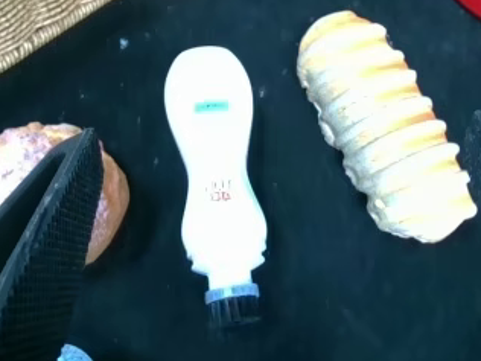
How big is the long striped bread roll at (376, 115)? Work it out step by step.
Real size: about 14.3 cm
Edges: (320, 20), (446, 234)
Size in the image = sqrt((446 - 320)^2 + (234 - 20)^2) = 248 px
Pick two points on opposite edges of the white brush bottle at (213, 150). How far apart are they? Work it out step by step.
Real size: about 14.6 cm
Edges: (203, 48), (232, 324)
Size in the image = sqrt((232 - 203)^2 + (324 - 48)^2) = 278 px
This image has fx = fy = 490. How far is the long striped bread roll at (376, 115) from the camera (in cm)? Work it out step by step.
Distance = focal length * real size / size in the image = 490 * 14.3 / 248 = 28.3 cm
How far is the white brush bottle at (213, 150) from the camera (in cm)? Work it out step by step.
Distance = focal length * real size / size in the image = 490 * 14.6 / 278 = 25.7 cm
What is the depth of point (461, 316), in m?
0.269
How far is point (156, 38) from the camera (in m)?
0.312
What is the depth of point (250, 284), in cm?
23.6
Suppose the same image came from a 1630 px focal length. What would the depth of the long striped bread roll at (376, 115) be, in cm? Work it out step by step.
Distance = focal length * real size / size in the image = 1630 * 14.3 / 248 = 94.0 cm
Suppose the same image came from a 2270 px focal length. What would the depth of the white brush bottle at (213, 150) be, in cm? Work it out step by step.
Distance = focal length * real size / size in the image = 2270 * 14.6 / 278 = 119.2 cm
